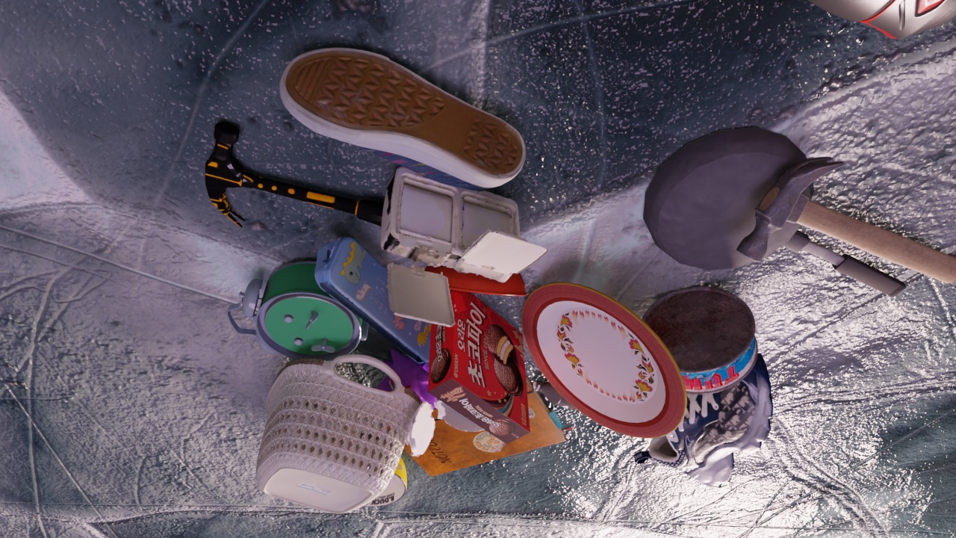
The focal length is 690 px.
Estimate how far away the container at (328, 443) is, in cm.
87.6
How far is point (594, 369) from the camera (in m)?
0.814
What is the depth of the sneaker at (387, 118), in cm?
65.9
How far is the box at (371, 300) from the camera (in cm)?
79.6
